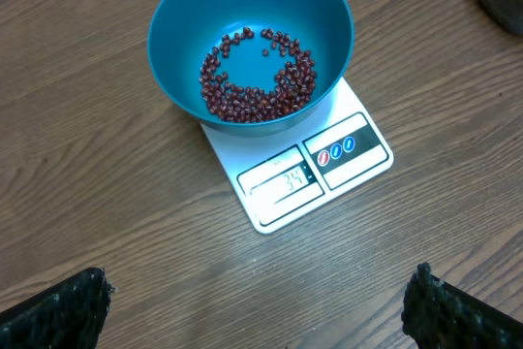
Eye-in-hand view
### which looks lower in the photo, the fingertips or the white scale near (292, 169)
The fingertips are lower in the photo.

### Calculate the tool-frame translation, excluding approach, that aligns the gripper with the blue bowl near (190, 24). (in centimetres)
The alignment correction needed for the blue bowl near (190, 24) in gripper coordinates is 6.8 cm left and 6.9 cm up.

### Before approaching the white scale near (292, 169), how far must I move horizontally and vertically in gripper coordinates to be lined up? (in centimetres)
It's 2.9 cm right and 5.6 cm down in the gripper's frame.

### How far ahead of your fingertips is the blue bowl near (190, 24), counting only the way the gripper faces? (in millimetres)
About 260 mm, forward only.

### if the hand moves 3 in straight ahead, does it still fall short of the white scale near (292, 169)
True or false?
True

